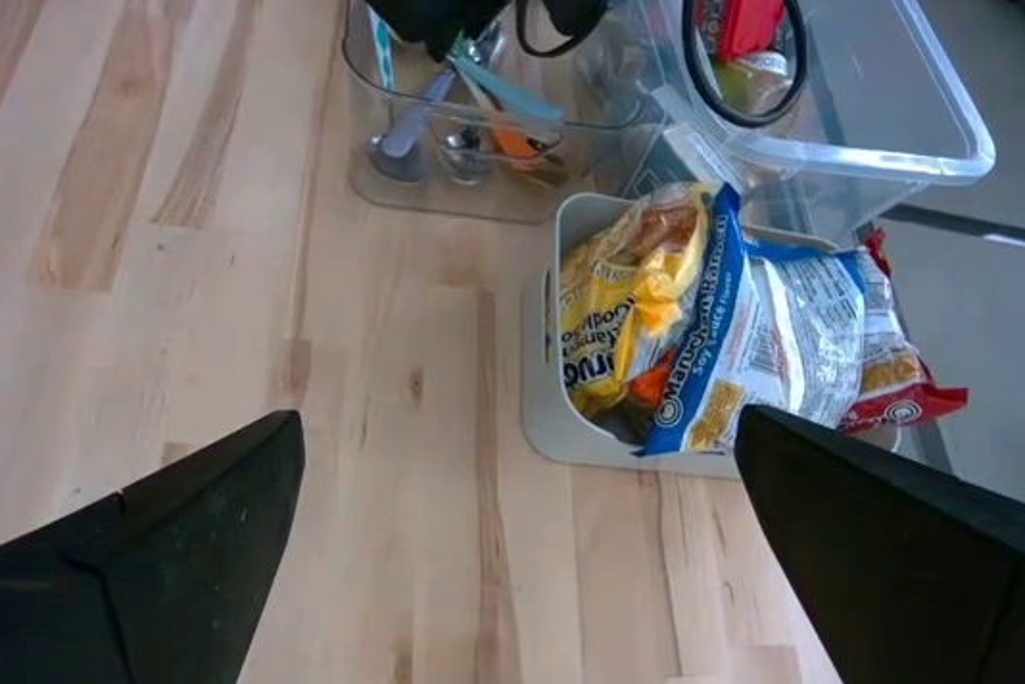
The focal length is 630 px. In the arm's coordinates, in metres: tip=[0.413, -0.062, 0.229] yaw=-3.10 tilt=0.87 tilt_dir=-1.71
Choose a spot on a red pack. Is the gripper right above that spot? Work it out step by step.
Red pack: at (899, 398)
Where the gripper would land: (399, 590)
Gap right in the picture ≈ 0.241 m
Gap up in the picture ≈ 0.088 m
Picture right, in the arm's axes = (cos(yaw), sin(yaw)) = (cos(-3.10), sin(-3.10)) = (-0.999, -0.042)
Picture up, in the arm's axes = (-sin(yaw), cos(yaw)) = (0.042, -0.999)
Move = gap right × picture right + gap up × picture up = 0.241 × (-0.999, -0.042) + 0.088 × (0.042, -0.999) = (-0.237, -0.098) m
New position = tip + move = (0.413, -0.062) + (-0.237, -0.098) = (0.176, -0.160) m
Distance to move = √((-0.237)² + (-0.098)²) = 0.256 m
Lined up (within 0.02 m)? 0.256 ≥ 0.02, so no
